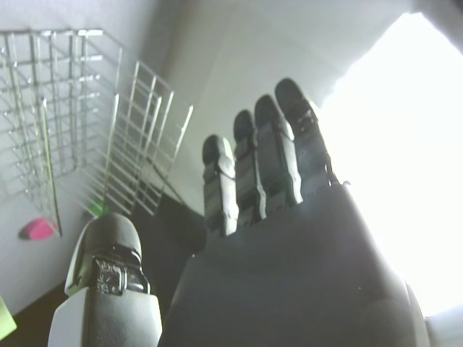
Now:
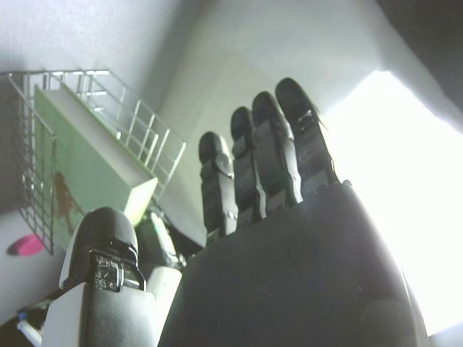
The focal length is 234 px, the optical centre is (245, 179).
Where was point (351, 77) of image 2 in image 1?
[376, 24]
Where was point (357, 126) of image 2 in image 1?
[382, 83]
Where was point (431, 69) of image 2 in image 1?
out of view
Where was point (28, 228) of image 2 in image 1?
[35, 209]
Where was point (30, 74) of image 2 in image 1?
[13, 34]
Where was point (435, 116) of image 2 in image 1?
out of view
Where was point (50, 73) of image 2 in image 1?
[36, 33]
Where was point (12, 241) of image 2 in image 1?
[23, 225]
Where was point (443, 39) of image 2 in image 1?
out of view
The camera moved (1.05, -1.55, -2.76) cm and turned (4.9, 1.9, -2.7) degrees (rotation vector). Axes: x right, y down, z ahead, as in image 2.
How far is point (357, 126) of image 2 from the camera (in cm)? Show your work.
Same point in image 1: (382, 83)
Lens distortion: small
Without the rotation = (382, 83) rotated by (-4.9, -1.9, 2.7) degrees = (372, 113)
Disparity in x = 372 - 357 = 15 px
Pixels from centre = 372 - 245 = 127 px
Depth = (focal length × move right - pixels from centre × move ahead) / disparity = (234 × 1.05 - 127 × (-2.76)) / 15 = (245.7 - (-350.52)) / 15 = 596.22 / 15 = 39.7 cm
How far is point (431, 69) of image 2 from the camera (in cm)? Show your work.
Same point in image 1: out of view, so can't triangulate
Depth ≈ 34.3 cm
